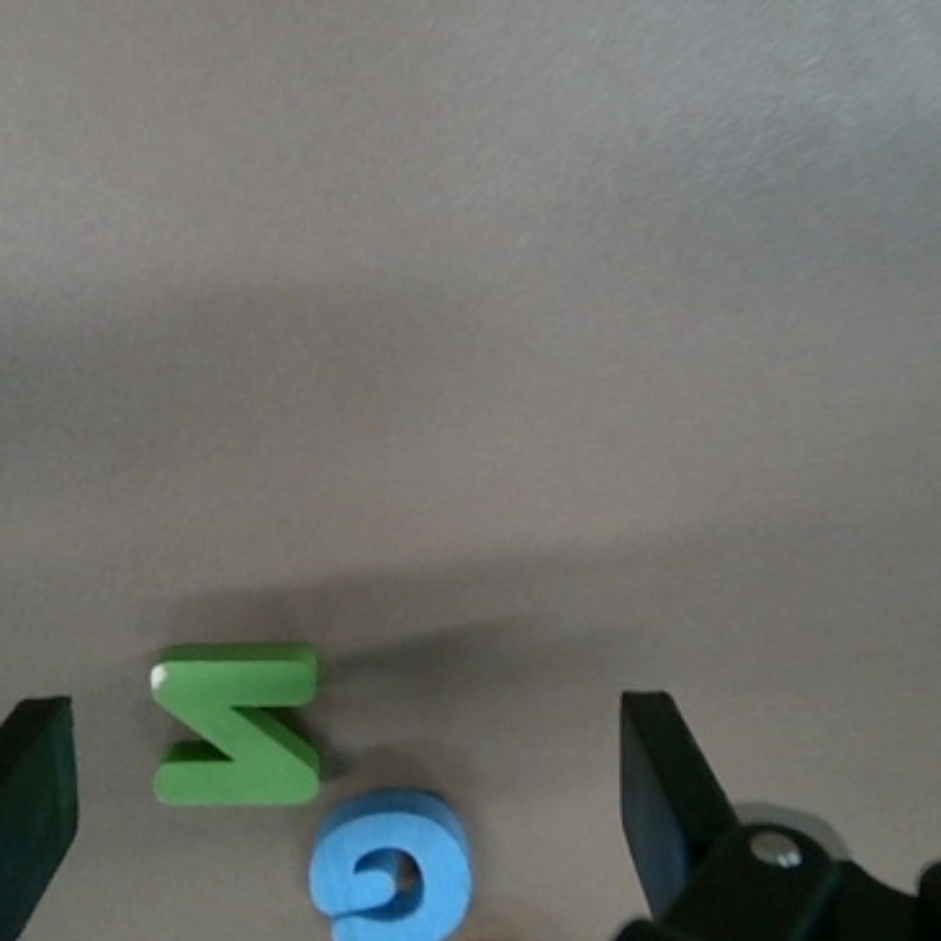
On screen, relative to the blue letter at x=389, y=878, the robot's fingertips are higher.
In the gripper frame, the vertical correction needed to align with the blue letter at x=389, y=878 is 4.6 cm down.
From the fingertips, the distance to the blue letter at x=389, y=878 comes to 5.3 cm.
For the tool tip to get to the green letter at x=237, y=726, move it 2.2 cm to the left, 1.4 cm down and 2.4 cm forward.
